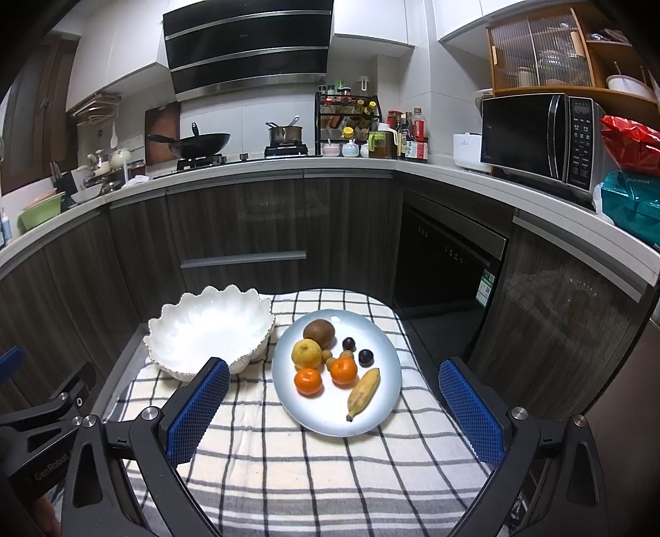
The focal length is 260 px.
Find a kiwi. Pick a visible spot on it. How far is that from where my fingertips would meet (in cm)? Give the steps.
Where the fingertips would meet: at (336, 354), depth: about 12.9 cm
Kiwi: at (319, 331), depth: about 48.5 cm
Ahead = object depth - fingertip depth = 48.5 - 12.9 = 35.6 cm
Right of the fingertips: about -2.9 cm
Down from the fingertips: about 5.4 cm
Distance = sqrt(ahead^2 + right^2 + down^2) = sqrt(35.6^2 + (-2.9)^2 + 5.4^2) = 36.1 cm
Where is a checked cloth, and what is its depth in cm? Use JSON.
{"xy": [260, 474], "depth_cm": 27.0}
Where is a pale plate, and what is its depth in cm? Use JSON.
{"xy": [321, 412], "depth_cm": 37.0}
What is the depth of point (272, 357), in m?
0.457
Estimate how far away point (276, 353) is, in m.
0.468
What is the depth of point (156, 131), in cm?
110.9
